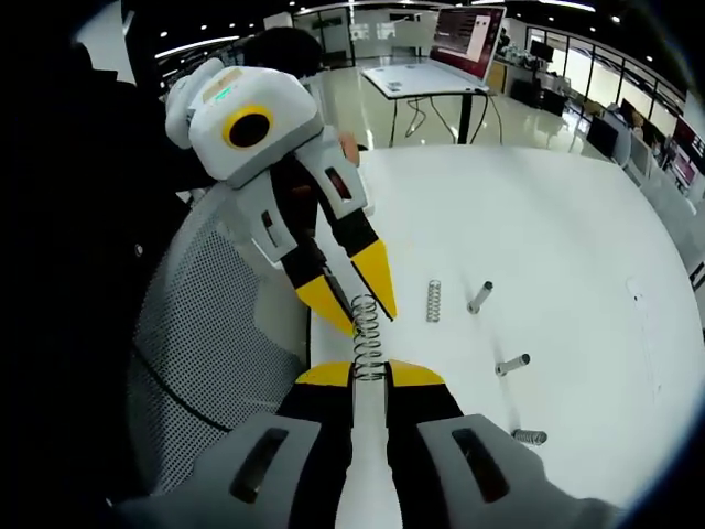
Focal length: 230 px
Between the loose spring @ (x=432, y=300) and pixel (x=402, y=77), the object deeper in the scene is pixel (x=402, y=77).
Given pixel (x=375, y=103) and pixel (x=409, y=258), the farther one from the lens is pixel (x=375, y=103).
In camera coordinates, pixel (x=360, y=114) has a depth of 2718 mm.
Checking pixel (x=372, y=143) against pixel (x=270, y=384), the one with less depth is pixel (x=270, y=384).
The depth of pixel (x=507, y=352) is 226 mm.
The loose spring @ (x=432, y=300) and pixel (x=270, y=384) sit about 224 mm from each other.
As the crow flies, pixel (x=360, y=114) to pixel (x=507, y=352) is 3255 mm.
